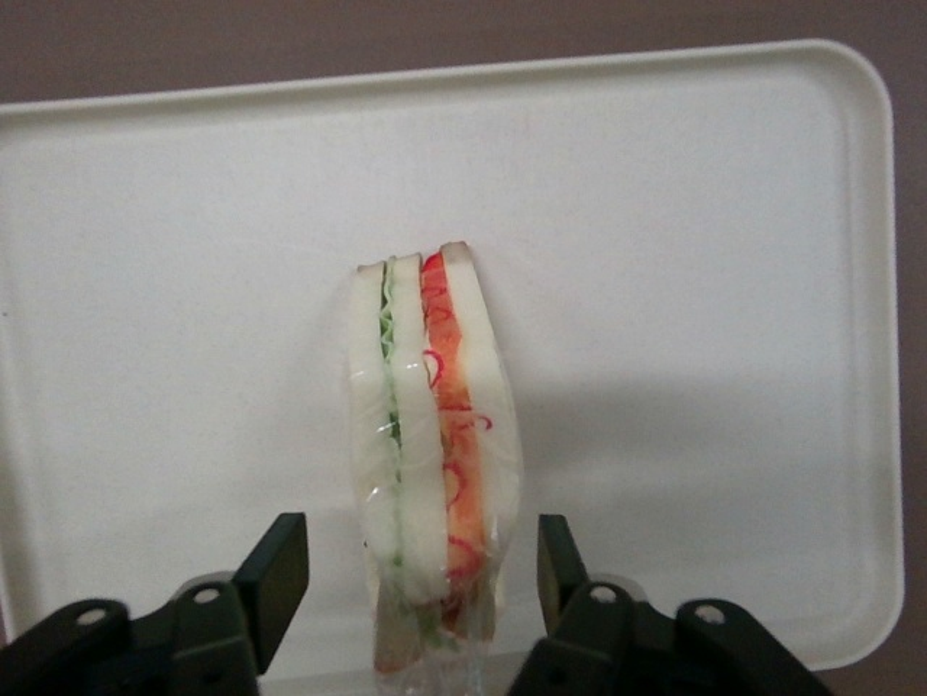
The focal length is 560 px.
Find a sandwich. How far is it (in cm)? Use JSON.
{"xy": [433, 451], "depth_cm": 16.1}
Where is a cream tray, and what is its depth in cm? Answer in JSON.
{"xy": [694, 263], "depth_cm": 23.8}
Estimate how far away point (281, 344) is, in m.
0.232
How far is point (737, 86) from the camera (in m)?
0.233
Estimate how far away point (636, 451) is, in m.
0.243
